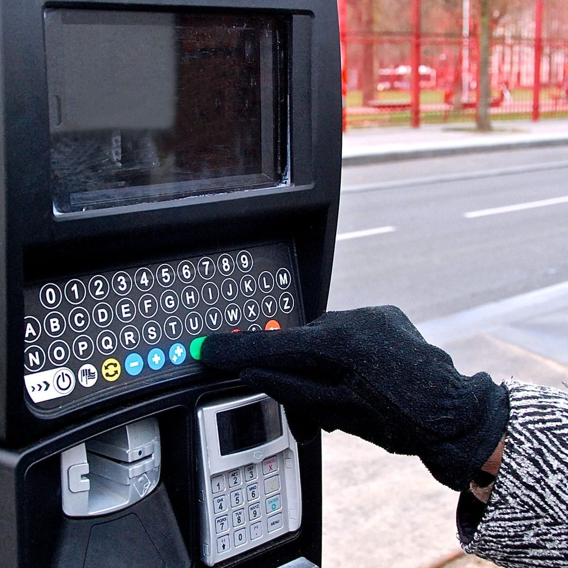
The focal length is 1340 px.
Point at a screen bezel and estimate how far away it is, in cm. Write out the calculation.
Location: (210, 182)
Edge pixels: (50, 136), (288, 106)
Span in pixels = sqrt((288 - 50)**2 + (136 - 106)**2) = 240 px
True span ~ 19.0 cm
Distance from the camera = focal length * true span / span in pixels = 1340 * 19.0 / 240 = 106.1 cm
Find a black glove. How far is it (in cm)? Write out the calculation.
Location: (372, 386)
Edge pixels: (214, 334), (502, 433)
Span in pixels = sqrt((502 - 214)**2 + (433 - 334)**2) = 305 px
True span ~ 22.6 cm
Distance from the camera = focal length * true span / span in pixels = 1340 * 22.6 / 305 = 99.3 cm
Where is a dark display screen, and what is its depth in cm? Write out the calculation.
Location: (163, 103)
Edge pixels: (51, 114), (287, 93)
Span in pixels = sqrt((287 - 51)**2 + (114 - 93)**2) = 237 px
True span ~ 18.1 cm
Distance from the camera = focal length * true span / span in pixels = 1340 * 18.1 / 237 = 102.3 cm
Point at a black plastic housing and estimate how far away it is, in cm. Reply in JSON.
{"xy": [20, 139], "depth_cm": 92.6}
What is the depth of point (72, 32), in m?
0.962
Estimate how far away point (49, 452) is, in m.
0.986
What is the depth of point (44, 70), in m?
0.935
